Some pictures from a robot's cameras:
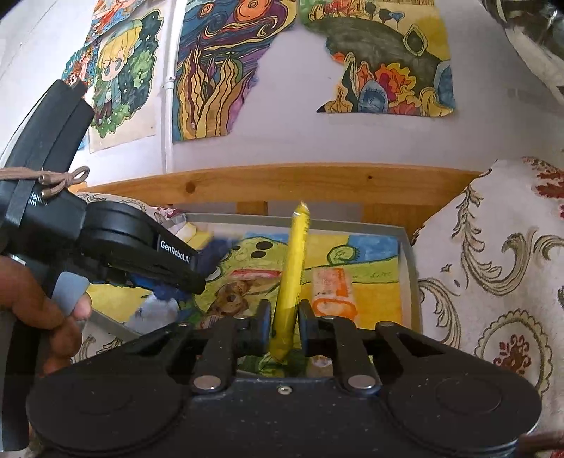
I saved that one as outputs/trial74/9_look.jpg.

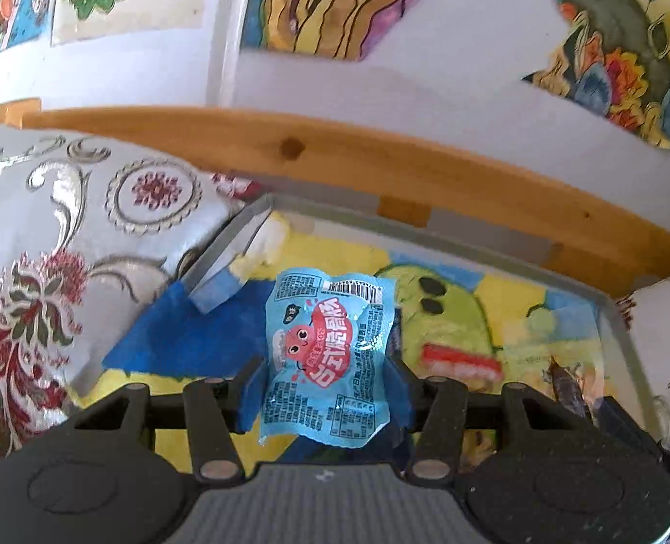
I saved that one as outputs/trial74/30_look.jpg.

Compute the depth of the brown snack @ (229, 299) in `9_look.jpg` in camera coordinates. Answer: approximately 228 mm
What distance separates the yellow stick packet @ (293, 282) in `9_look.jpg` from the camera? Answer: approximately 129 mm
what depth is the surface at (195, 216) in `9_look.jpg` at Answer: approximately 427 mm
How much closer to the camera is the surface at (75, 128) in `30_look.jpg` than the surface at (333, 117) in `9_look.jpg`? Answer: 93 mm
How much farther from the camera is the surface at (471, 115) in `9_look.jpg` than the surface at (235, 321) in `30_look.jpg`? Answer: 89 mm
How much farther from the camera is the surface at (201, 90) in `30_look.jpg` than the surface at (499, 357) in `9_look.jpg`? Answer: 218 mm
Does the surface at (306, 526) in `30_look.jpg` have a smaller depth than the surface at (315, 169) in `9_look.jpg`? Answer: yes
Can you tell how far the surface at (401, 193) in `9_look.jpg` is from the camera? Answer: approximately 335 mm
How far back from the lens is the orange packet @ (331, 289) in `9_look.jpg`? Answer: approximately 216 mm
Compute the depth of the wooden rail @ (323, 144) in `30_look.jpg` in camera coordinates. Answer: approximately 295 mm
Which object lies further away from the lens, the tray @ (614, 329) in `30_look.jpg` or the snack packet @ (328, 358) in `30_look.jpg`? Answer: the tray
